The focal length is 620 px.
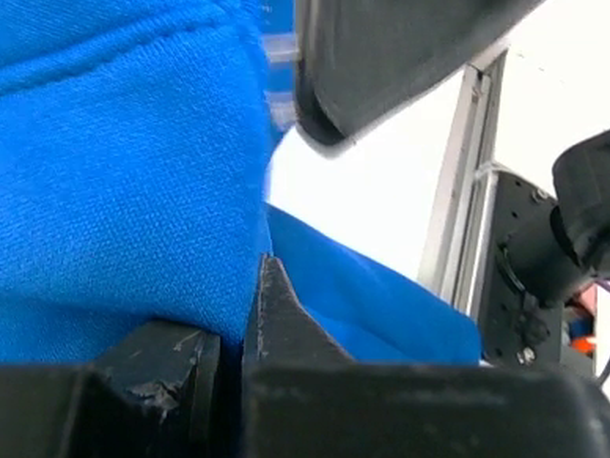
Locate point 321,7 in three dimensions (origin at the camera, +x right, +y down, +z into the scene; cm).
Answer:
(0.4, -4.8, 13.2)

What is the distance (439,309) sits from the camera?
444 millimetres

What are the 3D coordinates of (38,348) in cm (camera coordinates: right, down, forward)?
(-4.9, 2.2, 11.2)

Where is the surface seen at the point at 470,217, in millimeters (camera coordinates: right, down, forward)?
(144, -10, 547)

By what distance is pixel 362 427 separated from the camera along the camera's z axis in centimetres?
3.3

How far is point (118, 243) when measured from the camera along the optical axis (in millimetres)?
96

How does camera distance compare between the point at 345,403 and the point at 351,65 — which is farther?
the point at 351,65

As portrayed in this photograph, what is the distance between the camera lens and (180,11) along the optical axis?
90 mm

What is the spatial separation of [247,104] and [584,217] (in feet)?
1.25

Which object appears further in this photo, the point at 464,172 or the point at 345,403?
the point at 464,172

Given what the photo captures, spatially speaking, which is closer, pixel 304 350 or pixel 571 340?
pixel 304 350

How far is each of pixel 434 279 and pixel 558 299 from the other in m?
0.10

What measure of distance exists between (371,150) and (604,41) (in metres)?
0.32

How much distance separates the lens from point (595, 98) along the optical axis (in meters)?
0.72

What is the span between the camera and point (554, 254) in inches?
18.64

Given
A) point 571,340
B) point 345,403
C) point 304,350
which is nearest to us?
point 345,403

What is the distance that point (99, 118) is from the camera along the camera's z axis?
0.09m

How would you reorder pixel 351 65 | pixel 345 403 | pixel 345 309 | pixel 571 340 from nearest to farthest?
pixel 345 403, pixel 351 65, pixel 345 309, pixel 571 340

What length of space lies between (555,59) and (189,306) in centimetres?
69.7

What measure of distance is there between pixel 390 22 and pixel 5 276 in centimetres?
9.6

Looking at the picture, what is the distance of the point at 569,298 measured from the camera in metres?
0.50

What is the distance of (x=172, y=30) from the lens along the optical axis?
9.0cm

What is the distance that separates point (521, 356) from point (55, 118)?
0.44 meters
